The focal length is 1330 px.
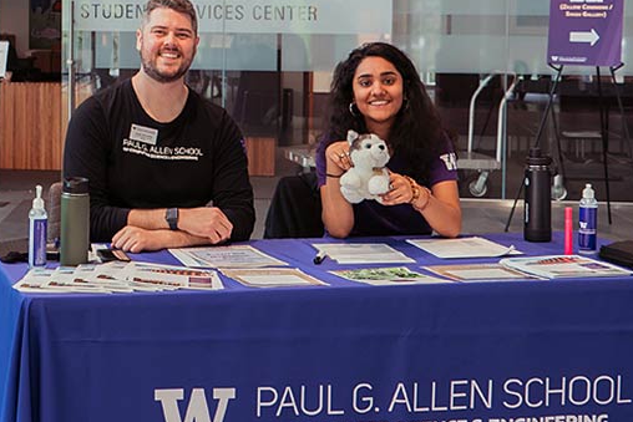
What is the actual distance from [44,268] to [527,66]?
679 centimetres

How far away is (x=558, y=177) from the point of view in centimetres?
931

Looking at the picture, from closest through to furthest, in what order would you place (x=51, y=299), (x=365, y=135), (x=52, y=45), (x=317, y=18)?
(x=51, y=299)
(x=365, y=135)
(x=317, y=18)
(x=52, y=45)

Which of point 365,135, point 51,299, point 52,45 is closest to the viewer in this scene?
point 51,299

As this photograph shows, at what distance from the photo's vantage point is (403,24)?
9294mm

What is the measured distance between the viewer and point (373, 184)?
10.8 ft

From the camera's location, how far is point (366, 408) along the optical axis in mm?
2731

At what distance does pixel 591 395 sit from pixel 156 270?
0.97 meters

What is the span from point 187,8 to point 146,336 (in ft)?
4.02

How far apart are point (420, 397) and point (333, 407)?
0.19m

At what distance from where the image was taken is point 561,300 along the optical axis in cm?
282

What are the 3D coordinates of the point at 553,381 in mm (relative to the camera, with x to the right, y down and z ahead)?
(503, 362, 2817)

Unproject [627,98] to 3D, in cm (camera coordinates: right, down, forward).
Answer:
(219, -79, 939)

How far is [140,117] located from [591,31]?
4.78 m

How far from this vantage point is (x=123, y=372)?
102 inches

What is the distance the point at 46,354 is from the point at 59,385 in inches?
2.9

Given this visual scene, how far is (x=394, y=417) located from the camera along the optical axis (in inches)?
108

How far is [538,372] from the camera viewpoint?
2.81 m

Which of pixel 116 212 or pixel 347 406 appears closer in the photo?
pixel 347 406

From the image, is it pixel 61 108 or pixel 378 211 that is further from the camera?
pixel 61 108

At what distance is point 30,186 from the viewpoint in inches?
394

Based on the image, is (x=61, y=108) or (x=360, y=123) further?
(x=61, y=108)

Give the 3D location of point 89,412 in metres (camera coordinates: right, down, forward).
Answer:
(-0.44, 0.39, 2.58)
